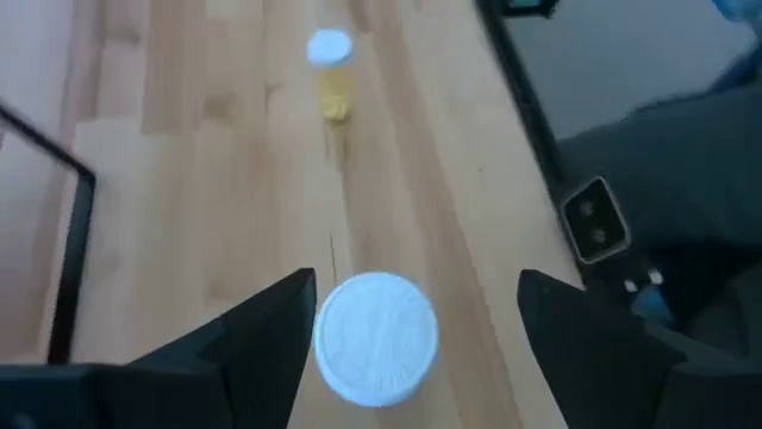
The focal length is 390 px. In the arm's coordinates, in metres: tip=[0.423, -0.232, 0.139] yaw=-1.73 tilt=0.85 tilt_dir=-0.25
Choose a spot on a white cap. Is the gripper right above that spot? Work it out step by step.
White cap: pixel (376, 335)
Going straight down, the gripper lands at: (406, 310)
Gap right in the image ≈ -0.011 m
Gap up in the image ≈ -0.009 m
Image right, in the arm's axes = (cos(yaw), sin(yaw)) = (cos(-1.73), sin(-1.73)) = (-0.159, -0.987)
Image up, in the arm's axes = (-sin(yaw), cos(yaw)) = (0.987, -0.159)
Move = gap right · image right + gap up · image up = -0.011 · (-0.159, -0.987) + (-0.009) · (0.987, -0.159) = (-0.007, 0.012) m
Goal = tip + move = (0.423, -0.232) + (-0.007, 0.012) = (0.416, -0.220) m
Length of the move = √((-0.007)² + 0.012²) = 0.014 m
Lined up (within 0.02 m)? 0.014 < 0.02, so yes
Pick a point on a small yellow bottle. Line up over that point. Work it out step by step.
Small yellow bottle: pixel (329, 47)
Going straight down, the gripper lands at: (406, 310)
Gap right in the image ≈ -0.038 m
Gap up in the image ≈ 0.159 m
Image right, in the arm's axes = (cos(yaw), sin(yaw)) = (cos(-1.73), sin(-1.73)) = (-0.159, -0.987)
Image up, in the arm's axes = (-sin(yaw), cos(yaw)) = (0.987, -0.159)
Move = gap right · image right + gap up · image up = -0.038 · (-0.159, -0.987) + 0.159 · (0.987, -0.159) = (0.163, 0.012) m
Goal = tip + move = (0.423, -0.232) + (0.163, 0.012) = (0.586, -0.220) m
Length of the move = √(0.163² + 0.012²) = 0.163 m
Lined up already (within 0.02 m)? 0.163 ≥ 0.02, so no
